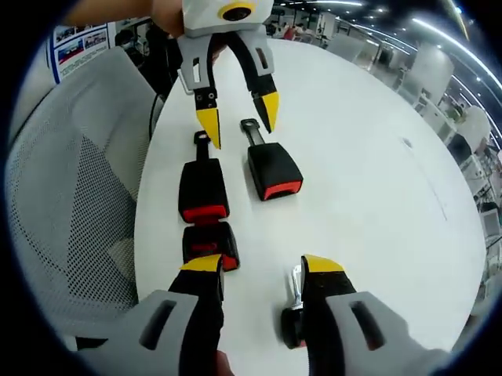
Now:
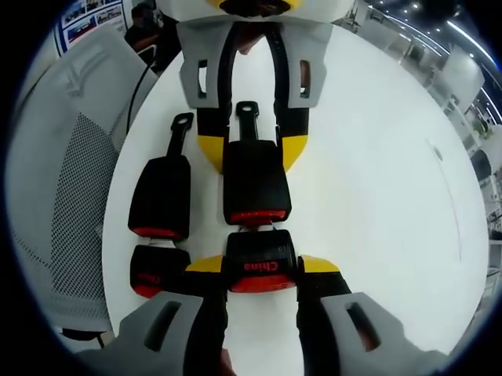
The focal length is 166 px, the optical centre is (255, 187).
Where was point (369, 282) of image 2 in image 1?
[366, 237]
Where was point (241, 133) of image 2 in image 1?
[253, 142]
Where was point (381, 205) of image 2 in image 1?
[360, 183]
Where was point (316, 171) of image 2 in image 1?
[308, 165]
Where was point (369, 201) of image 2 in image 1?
[350, 181]
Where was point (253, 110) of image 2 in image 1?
[254, 124]
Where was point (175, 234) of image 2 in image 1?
[221, 211]
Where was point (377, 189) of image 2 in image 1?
[355, 173]
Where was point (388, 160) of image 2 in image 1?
[361, 152]
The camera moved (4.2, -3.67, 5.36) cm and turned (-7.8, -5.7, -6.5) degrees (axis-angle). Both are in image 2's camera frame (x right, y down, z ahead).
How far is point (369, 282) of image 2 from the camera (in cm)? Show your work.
Same point in image 1: (366, 237)
Lens distortion: too large to triangulate
Depth by eye: about 12.0 cm
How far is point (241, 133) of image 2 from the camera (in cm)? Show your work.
Same point in image 1: (253, 142)
Lens distortion: small
Without the rotation = (253, 142) rotated by (7.8, 5.7, 6.5) degrees = (277, 117)
Shift in x = 277 - 241 = 36 px
Pixels from centre = 277 - 255 = 22 px
Depth = (focal length * move right - pixels from centre * move ahead) / shift = (166 * 4.2 - 22 * 5.36) / 36 = (697.2 - 117.92) / 36 = 579.28 / 36 = 16.1 cm
